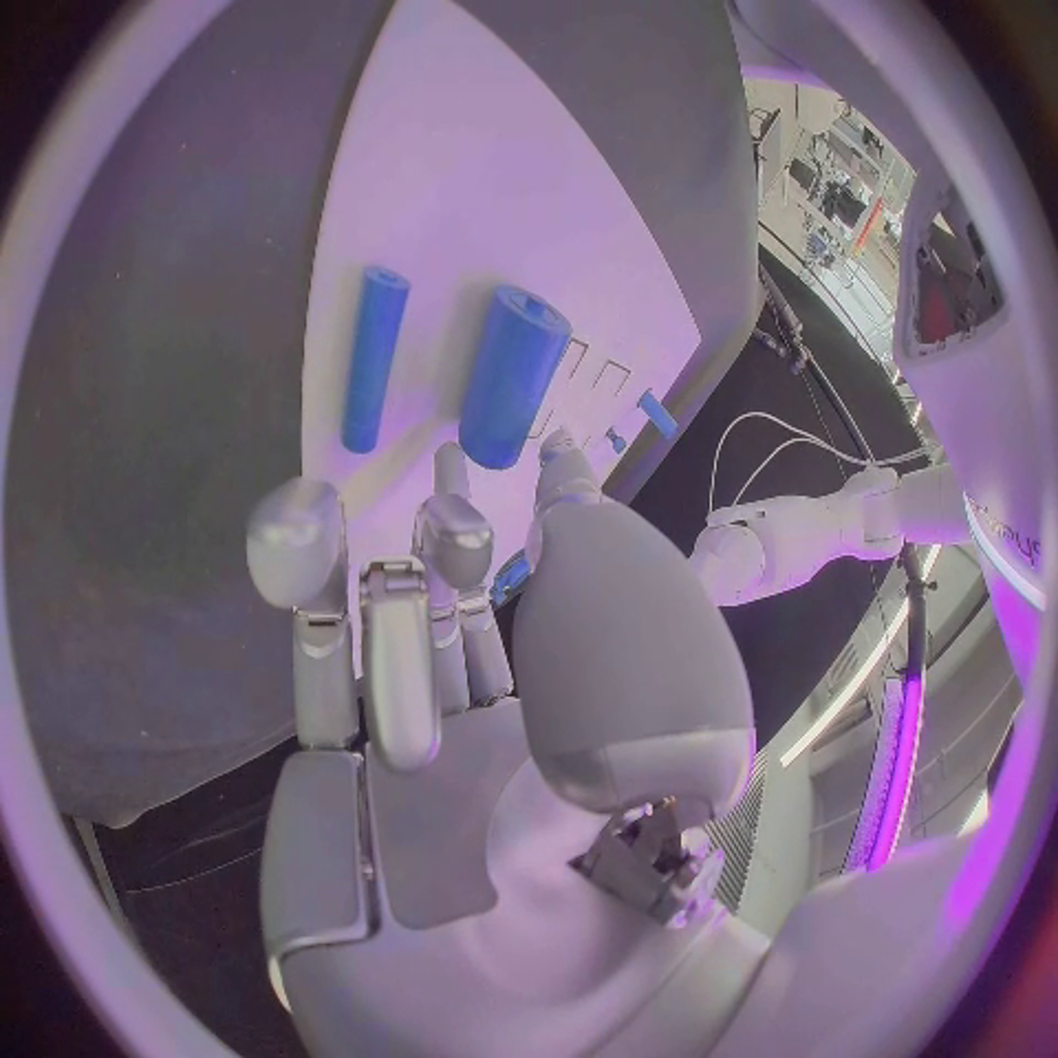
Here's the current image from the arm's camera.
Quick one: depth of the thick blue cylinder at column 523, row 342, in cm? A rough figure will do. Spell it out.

Ten centimetres.

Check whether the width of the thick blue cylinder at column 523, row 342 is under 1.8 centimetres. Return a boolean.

False

